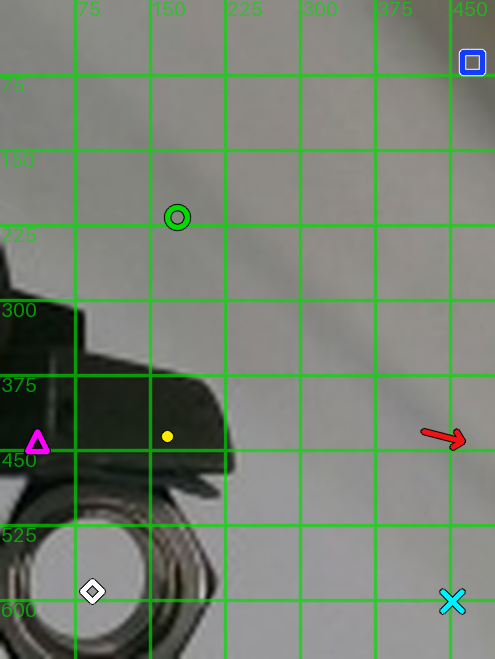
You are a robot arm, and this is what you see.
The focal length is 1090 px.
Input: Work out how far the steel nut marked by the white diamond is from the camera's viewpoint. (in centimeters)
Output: 22.3
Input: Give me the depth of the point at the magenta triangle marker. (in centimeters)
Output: 7.4
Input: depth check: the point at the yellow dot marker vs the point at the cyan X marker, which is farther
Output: point at the cyan X marker
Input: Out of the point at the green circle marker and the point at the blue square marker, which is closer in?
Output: point at the green circle marker
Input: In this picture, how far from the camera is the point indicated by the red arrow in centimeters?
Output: 27.6
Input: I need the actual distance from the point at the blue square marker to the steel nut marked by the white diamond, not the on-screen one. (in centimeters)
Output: 17.0
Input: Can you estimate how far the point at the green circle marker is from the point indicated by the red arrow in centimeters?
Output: 9.3
